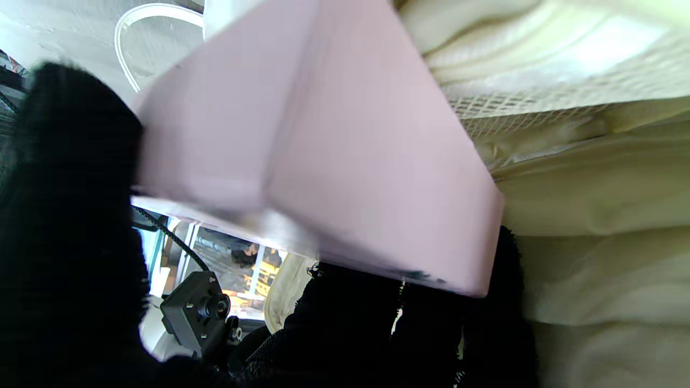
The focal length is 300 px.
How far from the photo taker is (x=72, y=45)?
29.8cm

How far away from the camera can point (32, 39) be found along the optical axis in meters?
0.296

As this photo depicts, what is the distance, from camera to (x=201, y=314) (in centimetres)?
20.4

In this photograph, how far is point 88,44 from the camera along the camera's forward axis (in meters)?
0.292

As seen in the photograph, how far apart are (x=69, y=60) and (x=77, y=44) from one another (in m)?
0.052

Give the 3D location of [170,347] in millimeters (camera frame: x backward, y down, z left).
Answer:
(-207, 100, 119)

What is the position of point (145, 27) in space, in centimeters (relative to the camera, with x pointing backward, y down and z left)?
(-23.9, -14.6, 15.8)

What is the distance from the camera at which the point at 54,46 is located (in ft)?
1.002

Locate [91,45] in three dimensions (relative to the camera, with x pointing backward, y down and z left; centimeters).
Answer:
(-29.3, -16.2, 24.8)

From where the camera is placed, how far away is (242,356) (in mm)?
210

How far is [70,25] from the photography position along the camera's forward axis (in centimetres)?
26.3

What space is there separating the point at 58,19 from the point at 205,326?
30.3 cm

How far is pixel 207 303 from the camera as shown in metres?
0.208

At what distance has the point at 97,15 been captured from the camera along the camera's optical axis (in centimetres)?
24.0
